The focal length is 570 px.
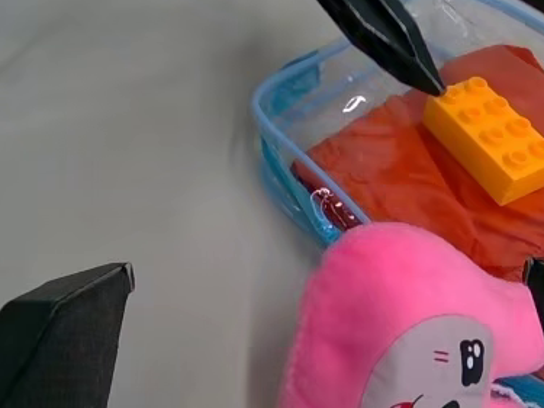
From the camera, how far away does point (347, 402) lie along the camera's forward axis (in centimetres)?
16.5

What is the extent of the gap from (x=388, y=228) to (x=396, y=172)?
90 mm

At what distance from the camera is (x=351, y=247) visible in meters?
0.183

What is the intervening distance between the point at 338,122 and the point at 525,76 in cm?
11.3

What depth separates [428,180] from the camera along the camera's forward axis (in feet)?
0.886

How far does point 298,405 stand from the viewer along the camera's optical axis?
6.90 inches

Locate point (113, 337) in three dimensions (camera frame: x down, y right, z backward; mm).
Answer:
(22, -26, -94)

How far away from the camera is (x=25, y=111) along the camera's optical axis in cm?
31.5

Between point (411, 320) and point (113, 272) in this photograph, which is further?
point (411, 320)

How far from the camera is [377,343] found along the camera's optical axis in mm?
164

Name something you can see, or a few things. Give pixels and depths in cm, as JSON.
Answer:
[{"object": "plush", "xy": [411, 392], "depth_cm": 16.5}]

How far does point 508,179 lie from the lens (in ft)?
0.830

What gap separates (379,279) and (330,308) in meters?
0.018

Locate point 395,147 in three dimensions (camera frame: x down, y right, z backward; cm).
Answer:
(-2.8, 6.1, -28.2)

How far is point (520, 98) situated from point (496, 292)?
16.6 centimetres

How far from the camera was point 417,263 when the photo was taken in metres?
0.174

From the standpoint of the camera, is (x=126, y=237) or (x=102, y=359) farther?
(x=126, y=237)

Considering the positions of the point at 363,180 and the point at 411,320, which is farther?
the point at 363,180
